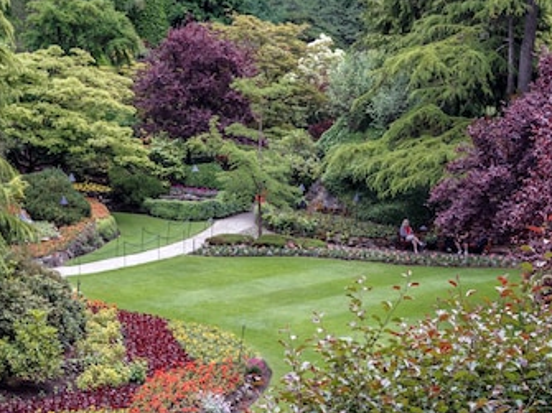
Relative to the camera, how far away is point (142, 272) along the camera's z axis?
2131 centimetres

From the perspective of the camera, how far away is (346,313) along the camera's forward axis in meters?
17.7

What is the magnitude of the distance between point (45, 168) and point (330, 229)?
9.41 metres

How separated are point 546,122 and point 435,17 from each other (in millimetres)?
11729

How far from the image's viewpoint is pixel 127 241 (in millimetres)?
26228

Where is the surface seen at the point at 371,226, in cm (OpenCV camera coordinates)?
(267, 55, 2712)

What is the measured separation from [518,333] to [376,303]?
12589 mm

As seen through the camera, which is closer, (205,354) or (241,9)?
(205,354)

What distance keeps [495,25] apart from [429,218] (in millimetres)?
5580

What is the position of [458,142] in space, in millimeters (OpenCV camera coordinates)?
(4407, -1546, 23480)

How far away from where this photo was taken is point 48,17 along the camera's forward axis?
1402 inches

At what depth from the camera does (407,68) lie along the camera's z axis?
23.5m

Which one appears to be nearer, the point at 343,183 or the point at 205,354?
the point at 205,354

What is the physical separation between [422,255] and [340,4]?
30.5m

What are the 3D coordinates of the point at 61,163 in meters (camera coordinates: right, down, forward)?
(-6.93, -1.38, 31.37)

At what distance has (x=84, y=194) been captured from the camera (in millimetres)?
30551

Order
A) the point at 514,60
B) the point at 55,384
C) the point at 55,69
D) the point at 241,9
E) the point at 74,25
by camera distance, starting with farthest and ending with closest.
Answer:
1. the point at 241,9
2. the point at 74,25
3. the point at 55,69
4. the point at 514,60
5. the point at 55,384

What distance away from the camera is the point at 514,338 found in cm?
564

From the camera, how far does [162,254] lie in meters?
23.9

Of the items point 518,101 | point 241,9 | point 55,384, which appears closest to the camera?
point 55,384

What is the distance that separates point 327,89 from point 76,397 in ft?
82.9

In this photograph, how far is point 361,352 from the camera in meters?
5.87

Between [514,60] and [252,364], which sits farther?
[514,60]
